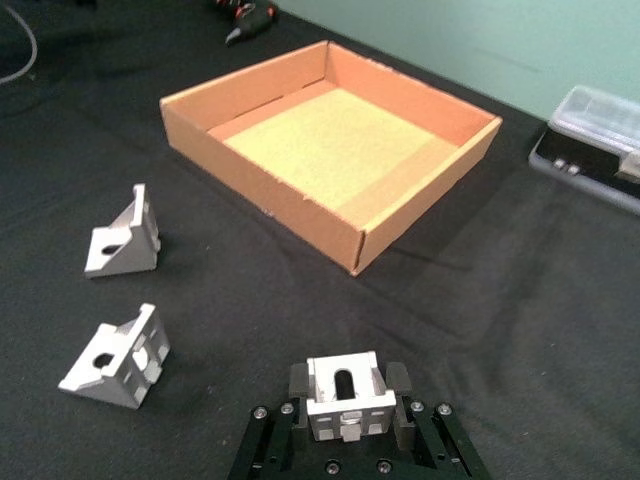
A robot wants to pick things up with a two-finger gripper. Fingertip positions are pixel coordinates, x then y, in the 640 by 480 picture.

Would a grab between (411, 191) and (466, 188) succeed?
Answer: No

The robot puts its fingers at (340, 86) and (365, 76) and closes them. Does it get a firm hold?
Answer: No

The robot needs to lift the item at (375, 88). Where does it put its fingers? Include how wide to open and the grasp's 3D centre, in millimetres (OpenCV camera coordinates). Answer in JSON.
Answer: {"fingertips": [[415, 175], [465, 206]], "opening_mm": 48, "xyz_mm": [95, -40, 310]}

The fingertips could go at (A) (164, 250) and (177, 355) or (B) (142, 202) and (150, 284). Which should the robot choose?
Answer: B

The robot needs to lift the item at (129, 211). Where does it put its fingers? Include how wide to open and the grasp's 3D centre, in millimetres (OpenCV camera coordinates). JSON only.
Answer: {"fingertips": [[114, 208], [154, 276]], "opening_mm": 67, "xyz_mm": [-115, 0, 242]}

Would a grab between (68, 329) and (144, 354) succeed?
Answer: No

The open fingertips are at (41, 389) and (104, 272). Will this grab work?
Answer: No

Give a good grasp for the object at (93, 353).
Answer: [[89, 436], [180, 310]]

